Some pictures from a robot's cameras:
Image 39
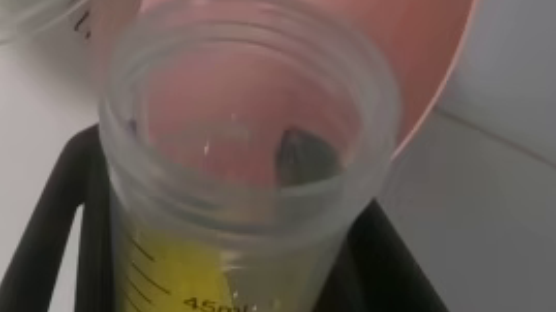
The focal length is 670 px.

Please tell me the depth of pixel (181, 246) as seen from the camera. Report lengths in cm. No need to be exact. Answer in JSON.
{"answer_cm": 9}
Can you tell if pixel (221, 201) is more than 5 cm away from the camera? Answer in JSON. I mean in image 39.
{"answer": true}
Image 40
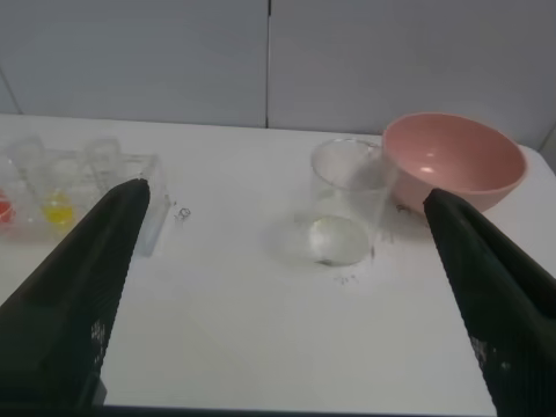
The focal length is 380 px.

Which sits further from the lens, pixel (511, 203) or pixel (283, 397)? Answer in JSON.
{"answer": "pixel (511, 203)"}
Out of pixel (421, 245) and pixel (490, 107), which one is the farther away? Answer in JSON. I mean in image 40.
{"answer": "pixel (490, 107)"}
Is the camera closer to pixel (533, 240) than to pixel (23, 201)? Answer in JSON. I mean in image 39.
{"answer": false}
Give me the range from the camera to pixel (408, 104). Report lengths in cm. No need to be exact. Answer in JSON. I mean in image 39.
{"answer_cm": 28}
